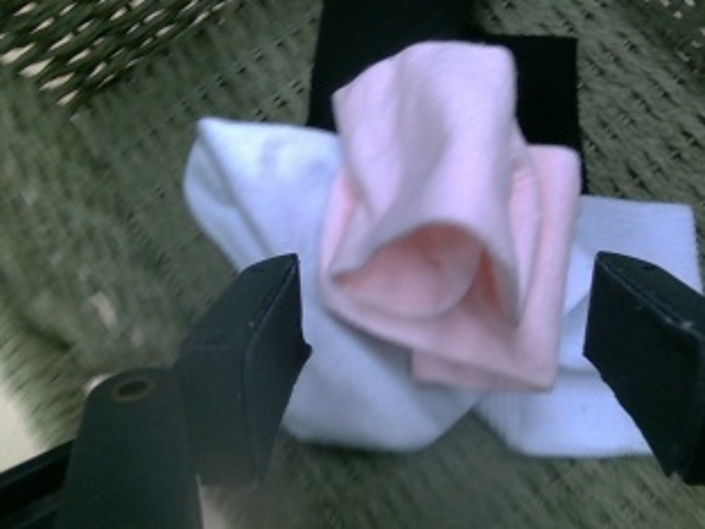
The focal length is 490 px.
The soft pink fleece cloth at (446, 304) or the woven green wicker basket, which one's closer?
the soft pink fleece cloth
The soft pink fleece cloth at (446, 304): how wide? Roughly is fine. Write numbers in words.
three inches
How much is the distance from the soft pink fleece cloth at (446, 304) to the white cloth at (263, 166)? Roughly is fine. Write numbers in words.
four inches
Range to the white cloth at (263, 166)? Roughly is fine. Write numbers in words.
seven inches
